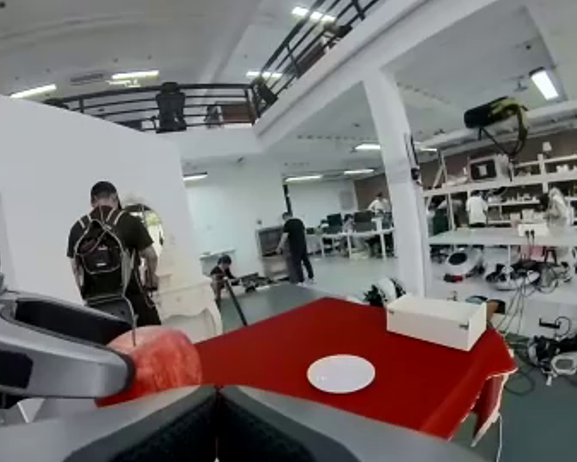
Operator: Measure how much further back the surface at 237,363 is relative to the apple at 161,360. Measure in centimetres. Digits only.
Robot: 53
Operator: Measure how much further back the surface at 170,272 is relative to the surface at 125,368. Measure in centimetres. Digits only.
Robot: 203
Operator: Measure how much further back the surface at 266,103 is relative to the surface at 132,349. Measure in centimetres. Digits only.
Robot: 429
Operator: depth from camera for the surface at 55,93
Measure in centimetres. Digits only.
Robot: 455
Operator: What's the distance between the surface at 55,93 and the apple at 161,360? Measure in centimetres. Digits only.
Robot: 802
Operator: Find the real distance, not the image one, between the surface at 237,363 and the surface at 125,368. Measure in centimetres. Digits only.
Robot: 63
